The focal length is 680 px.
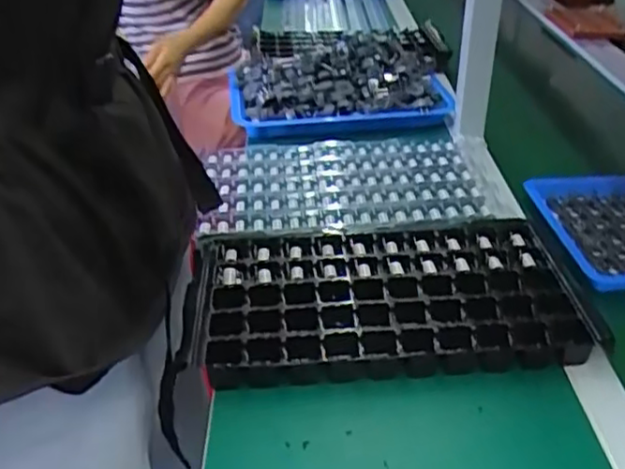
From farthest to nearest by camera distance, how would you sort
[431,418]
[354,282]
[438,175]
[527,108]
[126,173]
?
[527,108] → [438,175] → [354,282] → [431,418] → [126,173]

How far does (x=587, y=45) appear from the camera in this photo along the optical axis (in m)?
1.383

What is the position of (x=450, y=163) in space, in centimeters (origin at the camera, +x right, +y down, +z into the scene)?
(17.3, -8.9, 85.1)

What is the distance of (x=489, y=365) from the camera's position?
56.7cm

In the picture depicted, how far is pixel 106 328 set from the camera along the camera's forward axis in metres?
0.493

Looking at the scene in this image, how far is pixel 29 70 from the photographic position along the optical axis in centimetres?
43.5

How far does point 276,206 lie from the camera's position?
0.776 metres

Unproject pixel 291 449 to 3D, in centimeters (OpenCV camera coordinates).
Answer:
(-1.5, 16.1, 51.0)

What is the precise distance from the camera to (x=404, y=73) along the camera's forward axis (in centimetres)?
100.1

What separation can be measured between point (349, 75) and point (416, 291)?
482 mm

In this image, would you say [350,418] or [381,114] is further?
[381,114]

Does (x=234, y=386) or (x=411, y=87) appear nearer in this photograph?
(x=234, y=386)

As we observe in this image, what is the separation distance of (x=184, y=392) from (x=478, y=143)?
592 mm

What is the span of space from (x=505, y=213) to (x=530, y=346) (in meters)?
0.207

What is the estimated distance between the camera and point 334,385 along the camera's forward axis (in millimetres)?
565

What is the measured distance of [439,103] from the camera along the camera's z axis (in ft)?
3.283

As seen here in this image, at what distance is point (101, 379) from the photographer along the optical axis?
457 millimetres

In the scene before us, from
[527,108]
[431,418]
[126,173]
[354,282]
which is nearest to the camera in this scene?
[126,173]

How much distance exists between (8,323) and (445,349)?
13.22 inches

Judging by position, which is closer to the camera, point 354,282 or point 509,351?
point 509,351

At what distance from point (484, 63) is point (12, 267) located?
0.706 m

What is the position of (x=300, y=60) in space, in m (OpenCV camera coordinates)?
(-0.019, -0.271, 1.063)

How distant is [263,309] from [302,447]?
142 millimetres
